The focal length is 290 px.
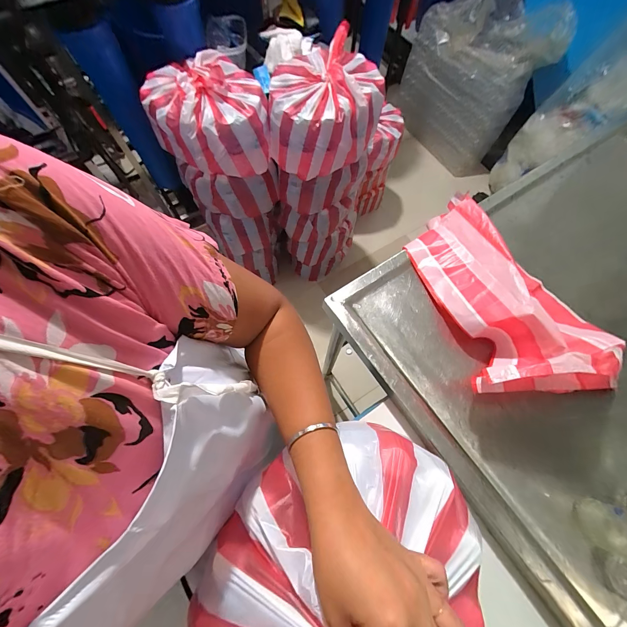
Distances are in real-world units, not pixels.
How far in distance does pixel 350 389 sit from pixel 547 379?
3.346 feet

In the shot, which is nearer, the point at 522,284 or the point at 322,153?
the point at 522,284

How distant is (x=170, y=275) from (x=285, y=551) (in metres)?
0.259

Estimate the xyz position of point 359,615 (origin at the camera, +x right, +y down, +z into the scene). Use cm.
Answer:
(3.1, 20.5, 19.5)

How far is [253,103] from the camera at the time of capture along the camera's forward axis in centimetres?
81.3

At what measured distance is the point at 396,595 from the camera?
20.1cm

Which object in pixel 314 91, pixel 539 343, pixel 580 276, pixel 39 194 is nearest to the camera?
pixel 39 194

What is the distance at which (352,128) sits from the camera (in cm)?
82.6

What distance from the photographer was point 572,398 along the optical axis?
1.625ft

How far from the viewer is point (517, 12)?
1301 mm

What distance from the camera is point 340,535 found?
0.728 ft

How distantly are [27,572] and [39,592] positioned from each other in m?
0.020

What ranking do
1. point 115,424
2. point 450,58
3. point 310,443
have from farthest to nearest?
point 450,58 > point 310,443 > point 115,424

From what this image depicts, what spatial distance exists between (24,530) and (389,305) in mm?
507

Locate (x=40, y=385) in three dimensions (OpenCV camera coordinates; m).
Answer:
(-0.137, 0.036, 0.144)

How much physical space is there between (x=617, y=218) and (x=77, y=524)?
89.5 cm

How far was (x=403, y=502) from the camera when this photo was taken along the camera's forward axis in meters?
0.294

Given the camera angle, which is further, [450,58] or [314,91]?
[450,58]

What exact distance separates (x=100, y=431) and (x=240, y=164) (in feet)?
2.918

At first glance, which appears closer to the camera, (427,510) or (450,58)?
(427,510)

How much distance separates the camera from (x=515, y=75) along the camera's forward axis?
1462 mm

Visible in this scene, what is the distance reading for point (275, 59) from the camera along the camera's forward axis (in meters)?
0.890

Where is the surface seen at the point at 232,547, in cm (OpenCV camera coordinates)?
(-8.2, 23.9, 29.4)
